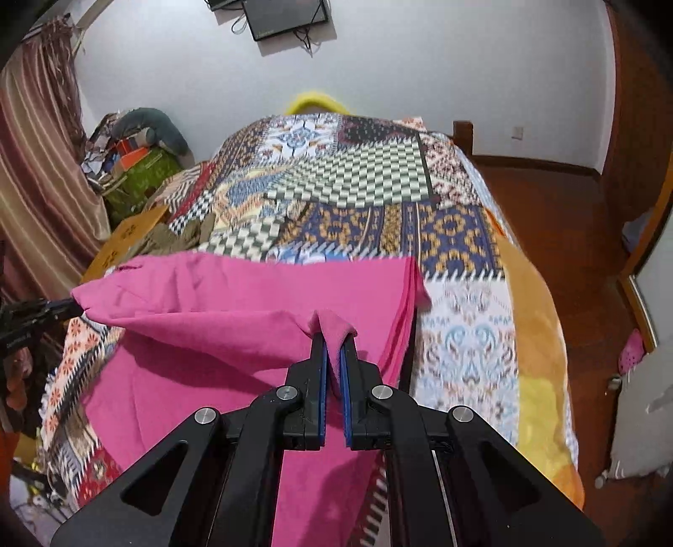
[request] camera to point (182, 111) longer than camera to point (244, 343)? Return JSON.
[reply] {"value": true}
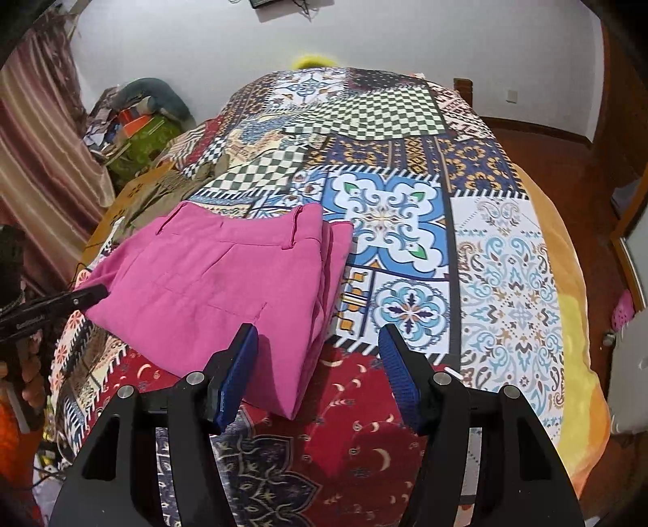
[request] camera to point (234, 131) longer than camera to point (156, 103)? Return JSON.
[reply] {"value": false}
